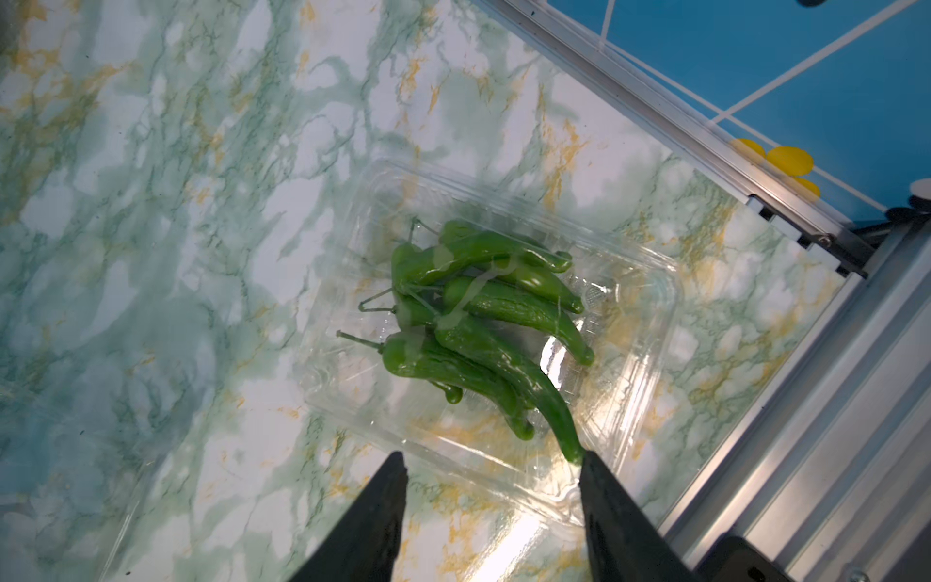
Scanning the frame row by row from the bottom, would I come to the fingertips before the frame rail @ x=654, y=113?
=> Yes.
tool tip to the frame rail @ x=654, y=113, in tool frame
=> Right by 11.4 cm, then up by 8.7 cm, then forward by 18.0 cm.
